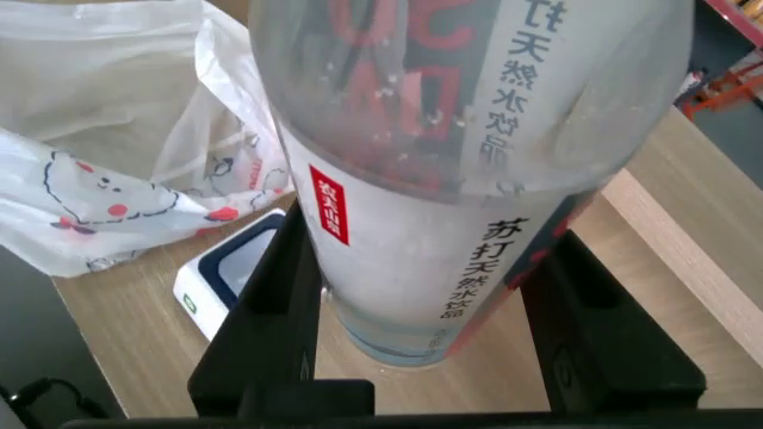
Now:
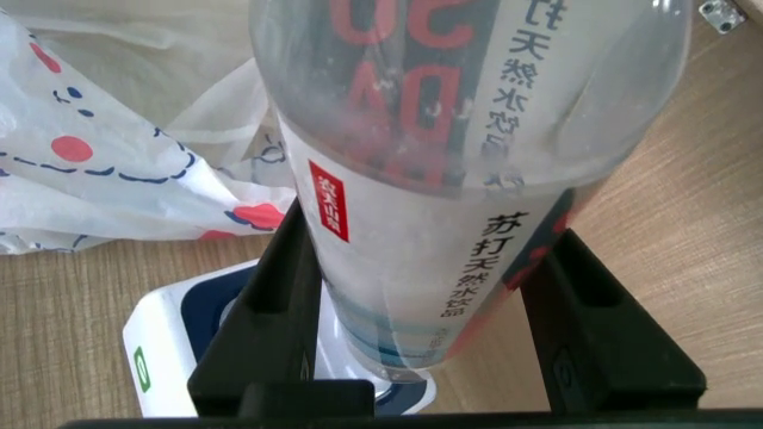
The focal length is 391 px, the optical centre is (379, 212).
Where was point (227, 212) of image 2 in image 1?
[205, 217]
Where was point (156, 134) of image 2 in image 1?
[153, 187]
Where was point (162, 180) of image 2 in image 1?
[165, 211]
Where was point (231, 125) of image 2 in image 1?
[190, 158]
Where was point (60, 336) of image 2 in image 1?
[143, 301]
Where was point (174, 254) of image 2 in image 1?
[184, 246]
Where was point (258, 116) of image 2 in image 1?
[204, 145]
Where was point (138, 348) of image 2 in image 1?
[185, 294]
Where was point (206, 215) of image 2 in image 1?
[194, 222]
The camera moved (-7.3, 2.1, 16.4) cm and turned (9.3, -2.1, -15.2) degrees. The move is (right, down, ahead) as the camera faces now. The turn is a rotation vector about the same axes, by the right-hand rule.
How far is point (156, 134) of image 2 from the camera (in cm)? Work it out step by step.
In image 1: (153, 187)
Lens distortion: small
With the camera's turn undone = (153, 187) rotated by (-9.3, 2.1, 15.2) degrees = (179, 195)
Disparity in y = 195 - 134 = 61 px
Pixels from centre = 195 - 212 = -17 px
Depth = (focal length · move down - pixels from centre · move ahead) / disparity = (391 · 2.1 - (-17) · 16.4) / 61 = (821.1 - (-278.8)) / 61 = 1099.9 / 61 = 18.0 cm
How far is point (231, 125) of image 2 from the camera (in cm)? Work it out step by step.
In image 1: (190, 158)
Lens distortion: small
With the camera's turn undone = (190, 158) rotated by (-9.3, 2.1, 15.2) degrees = (222, 177)
Disparity in y = 177 - 125 = 52 px
Pixels from centre = 177 - 212 = -35 px
Depth = (focal length · move down - pixels from centre · move ahead) / disparity = (391 · 2.1 - (-35) · 16.4) / 52 = (821.1 - (-574)) / 52 = 1395.1 / 52 = 26.8 cm
